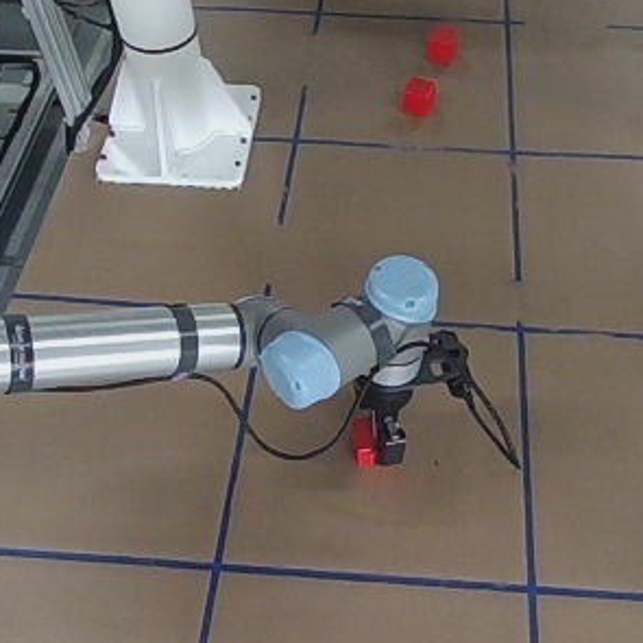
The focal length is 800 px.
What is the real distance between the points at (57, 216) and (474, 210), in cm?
70.7
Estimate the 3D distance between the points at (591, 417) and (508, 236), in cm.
35.8
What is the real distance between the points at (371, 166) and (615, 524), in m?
0.747
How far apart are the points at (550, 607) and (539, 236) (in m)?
0.619
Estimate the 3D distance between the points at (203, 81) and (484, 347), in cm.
65.9
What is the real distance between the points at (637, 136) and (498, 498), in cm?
79.7
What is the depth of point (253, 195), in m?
1.402
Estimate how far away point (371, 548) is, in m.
1.036
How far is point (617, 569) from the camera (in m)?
1.021
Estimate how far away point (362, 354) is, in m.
0.811
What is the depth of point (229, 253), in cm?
132.2
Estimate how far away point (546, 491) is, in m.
1.083
